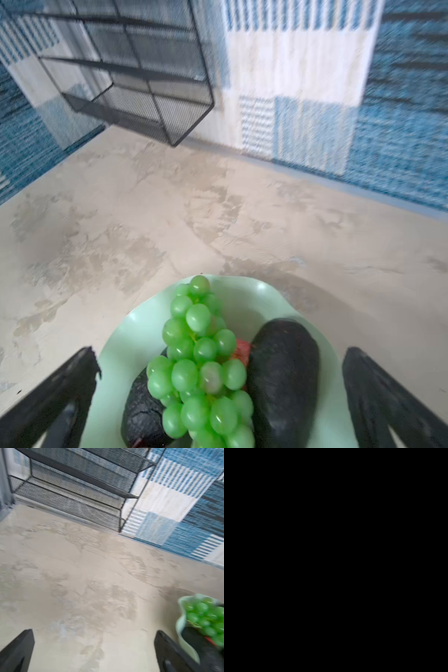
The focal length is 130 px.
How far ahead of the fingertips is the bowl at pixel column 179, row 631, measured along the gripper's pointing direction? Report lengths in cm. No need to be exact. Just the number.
13

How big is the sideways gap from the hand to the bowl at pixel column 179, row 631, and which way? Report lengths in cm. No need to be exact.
right: 18

